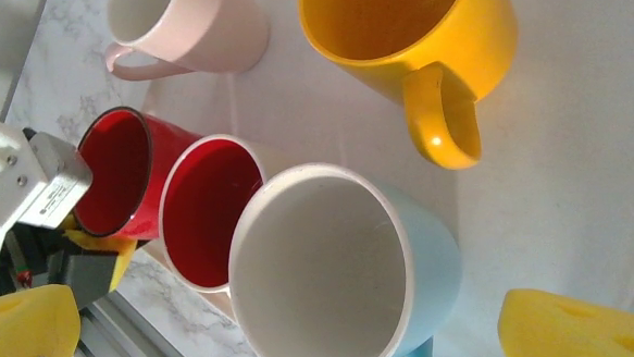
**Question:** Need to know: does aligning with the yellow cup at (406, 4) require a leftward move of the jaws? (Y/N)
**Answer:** N

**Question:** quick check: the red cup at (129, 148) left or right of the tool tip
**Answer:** left

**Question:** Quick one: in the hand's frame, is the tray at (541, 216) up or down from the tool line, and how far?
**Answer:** down: 4.8 cm

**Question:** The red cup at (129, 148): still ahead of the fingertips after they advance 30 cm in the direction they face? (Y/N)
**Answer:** N

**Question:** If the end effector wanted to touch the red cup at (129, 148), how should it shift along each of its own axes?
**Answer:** left: 11.8 cm; down: 6.3 cm; forward: 21.5 cm

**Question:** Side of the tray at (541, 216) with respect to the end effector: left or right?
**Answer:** right

